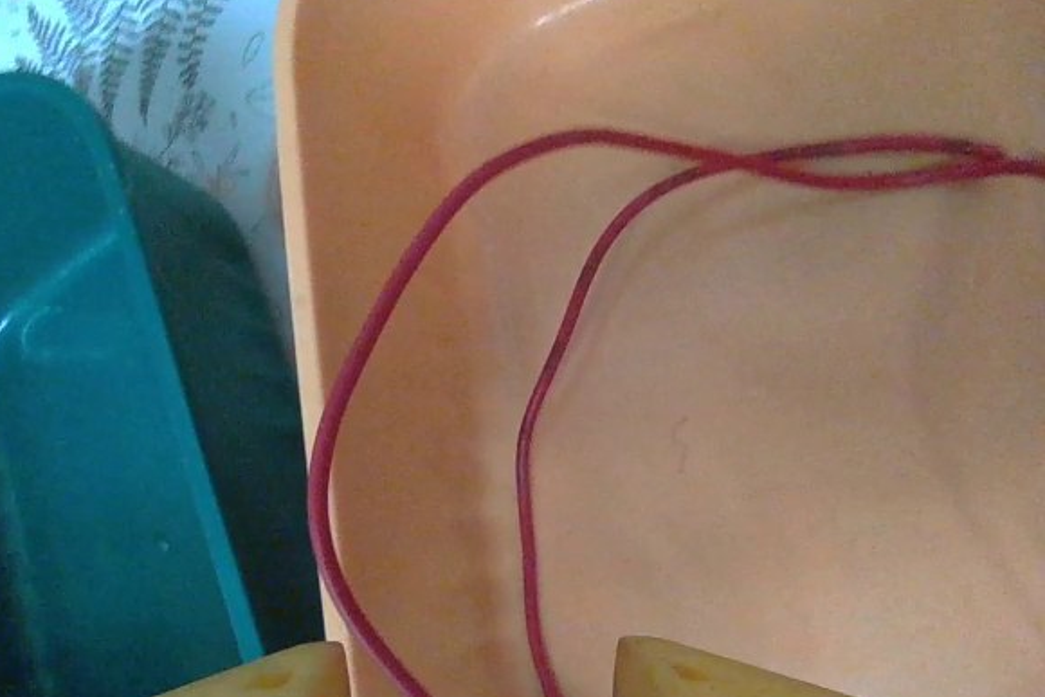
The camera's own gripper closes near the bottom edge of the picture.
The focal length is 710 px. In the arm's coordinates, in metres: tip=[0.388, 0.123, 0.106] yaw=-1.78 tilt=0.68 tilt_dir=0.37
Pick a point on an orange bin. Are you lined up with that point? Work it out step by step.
Orange bin: at (759, 427)
Spot straight below the gripper: (623, 587)
Offset right in the picture ~ 0.033 m
Offset up in the picture ~ 0.038 m
Picture right, in the arm's axes = (cos(yaw), sin(yaw)) = (cos(-1.78), sin(-1.78)) = (-0.208, -0.978)
Picture up, in the arm's axes = (-sin(yaw), cos(yaw)) = (0.978, -0.208)
Move = offset right * picture right + offset up * picture up = 0.033 * (-0.208, -0.978) + 0.038 * (0.978, -0.208) = (0.030, -0.040) m
New position = tip + move = (0.388, 0.123) + (0.030, -0.040) = (0.418, 0.083) m
Length of the move = sqrt(0.030**2 + (-0.040)**2) = 0.050 m
Lined up (within 0.02 m)? 0.050 >= 0.02, so no
